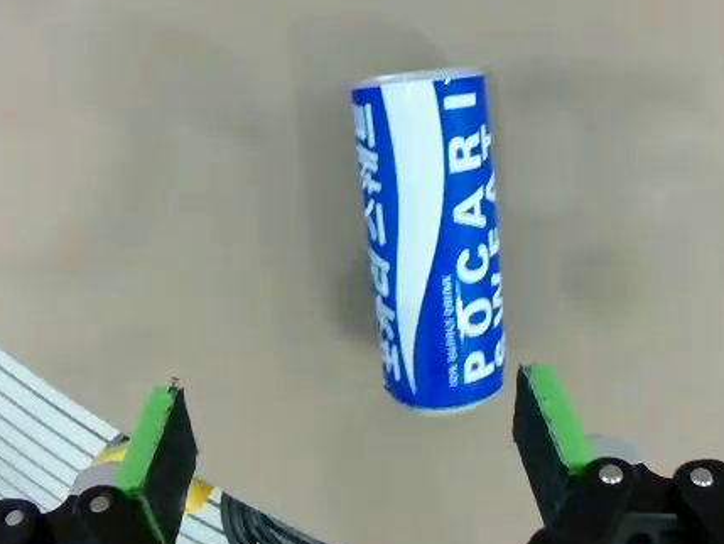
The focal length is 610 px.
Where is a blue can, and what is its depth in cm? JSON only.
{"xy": [427, 237], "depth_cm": 21.7}
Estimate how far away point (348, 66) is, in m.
0.260
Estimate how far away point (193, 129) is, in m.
0.275
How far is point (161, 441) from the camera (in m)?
0.111
